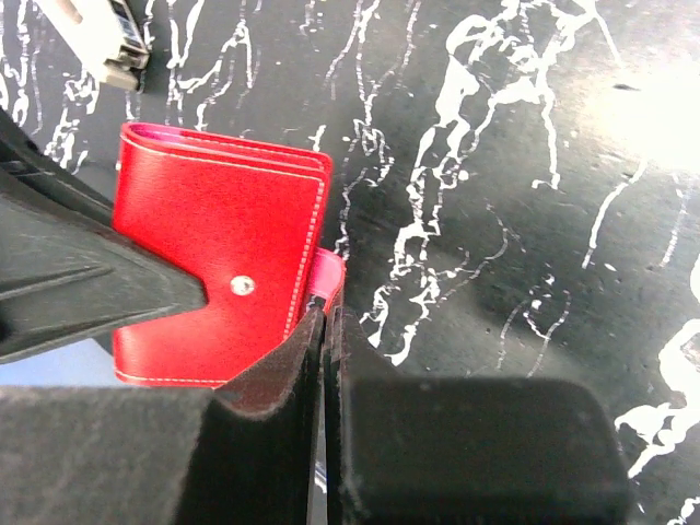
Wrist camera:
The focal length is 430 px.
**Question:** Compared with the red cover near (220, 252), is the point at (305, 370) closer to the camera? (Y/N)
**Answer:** Y.

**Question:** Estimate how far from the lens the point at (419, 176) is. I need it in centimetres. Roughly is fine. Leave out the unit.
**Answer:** 23

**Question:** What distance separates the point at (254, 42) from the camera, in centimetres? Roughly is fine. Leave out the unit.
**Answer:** 27

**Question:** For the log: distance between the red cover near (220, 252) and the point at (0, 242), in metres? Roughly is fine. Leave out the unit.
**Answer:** 0.07

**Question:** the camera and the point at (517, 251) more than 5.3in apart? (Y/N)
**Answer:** Y.

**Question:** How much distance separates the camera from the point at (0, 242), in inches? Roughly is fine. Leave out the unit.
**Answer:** 5

